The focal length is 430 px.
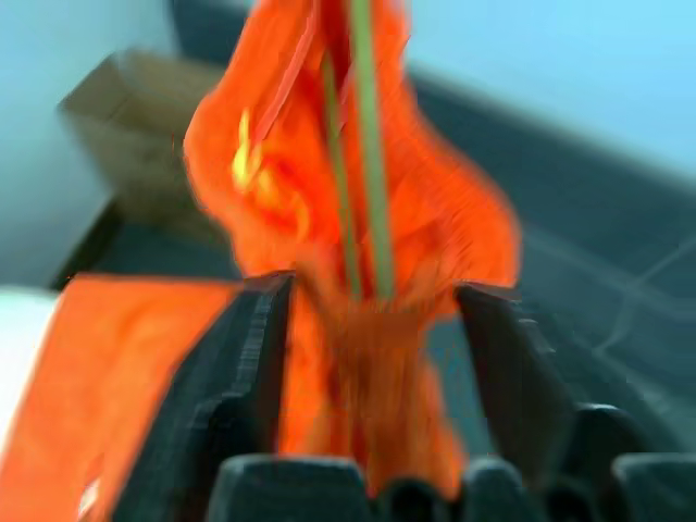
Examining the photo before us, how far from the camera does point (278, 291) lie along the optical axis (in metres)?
0.09

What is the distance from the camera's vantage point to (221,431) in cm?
6.3

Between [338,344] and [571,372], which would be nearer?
[571,372]

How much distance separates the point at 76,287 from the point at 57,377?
0.212ft

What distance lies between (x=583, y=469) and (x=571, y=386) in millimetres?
14

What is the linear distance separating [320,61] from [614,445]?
132mm

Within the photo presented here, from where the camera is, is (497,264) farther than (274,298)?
Yes

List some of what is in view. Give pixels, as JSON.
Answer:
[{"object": "wire hanger", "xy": [370, 143]}]

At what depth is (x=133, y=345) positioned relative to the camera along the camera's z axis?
11.78 inches

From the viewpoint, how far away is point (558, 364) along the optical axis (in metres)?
0.07

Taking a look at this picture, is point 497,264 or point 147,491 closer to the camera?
point 147,491

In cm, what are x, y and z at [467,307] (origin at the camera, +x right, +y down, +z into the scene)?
(2.9, 1.1, 9.8)

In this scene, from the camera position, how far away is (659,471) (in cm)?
5.8

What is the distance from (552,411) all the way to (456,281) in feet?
0.16

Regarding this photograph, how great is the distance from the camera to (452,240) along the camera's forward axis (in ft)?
0.39

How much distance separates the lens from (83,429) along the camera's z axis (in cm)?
26.8

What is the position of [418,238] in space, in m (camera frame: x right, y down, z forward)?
(0.022, -0.006, 0.121)

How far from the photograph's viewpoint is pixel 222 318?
77mm
